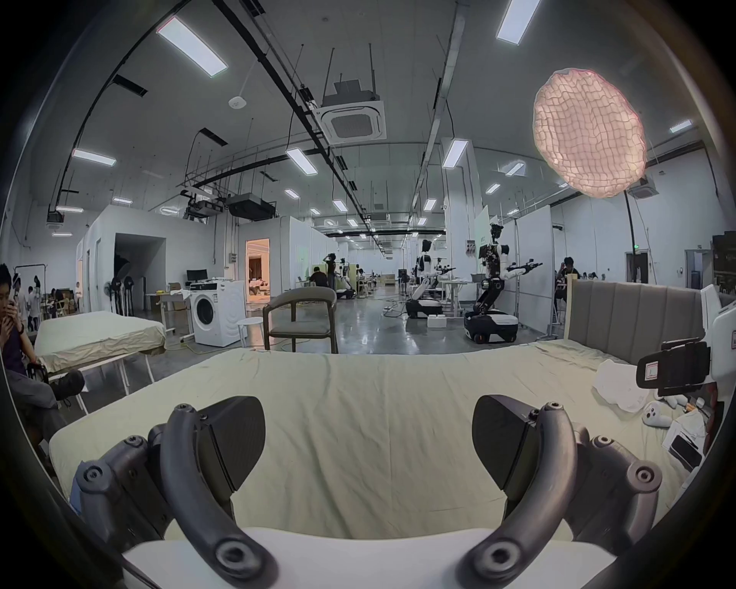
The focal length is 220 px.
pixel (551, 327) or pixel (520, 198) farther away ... pixel (520, 198)
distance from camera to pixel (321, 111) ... 2.3 metres
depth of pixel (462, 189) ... 5.6 metres
